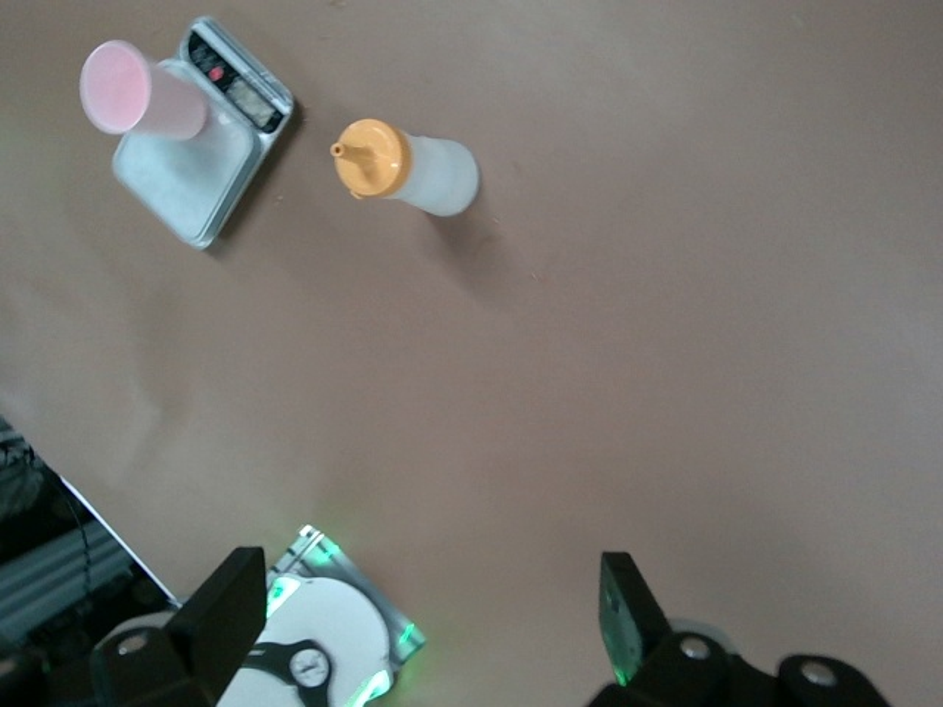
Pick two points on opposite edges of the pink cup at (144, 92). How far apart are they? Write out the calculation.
Real size ≈ 7.0 cm
Endpoints: (119, 132), (160, 68)
Apparent size = √((160 - 119)² + (132 - 68)²) = 76 px
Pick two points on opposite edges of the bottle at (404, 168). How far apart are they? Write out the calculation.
Real size ≈ 4.7 cm
Endpoints: (398, 197), (411, 136)
Apparent size = √((411 - 398)² + (197 - 136)²) = 62 px
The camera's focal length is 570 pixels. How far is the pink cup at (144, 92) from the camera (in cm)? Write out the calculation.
Distance = focal length × real size / apparent size = 570 × 7.0 / 76 = 52.5 cm
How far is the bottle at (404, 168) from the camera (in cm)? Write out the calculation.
Distance = focal length × real size / apparent size = 570 × 4.7 / 62 = 43.2 cm
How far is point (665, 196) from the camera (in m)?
0.50
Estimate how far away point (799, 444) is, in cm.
50.4
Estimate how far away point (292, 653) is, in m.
0.58
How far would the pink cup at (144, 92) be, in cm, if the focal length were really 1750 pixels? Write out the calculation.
Distance = focal length × real size / apparent size = 1750 × 7.0 / 76 = 161.2 cm
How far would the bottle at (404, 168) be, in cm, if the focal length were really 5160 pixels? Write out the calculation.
Distance = focal length × real size / apparent size = 5160 × 4.7 / 62 = 391.2 cm
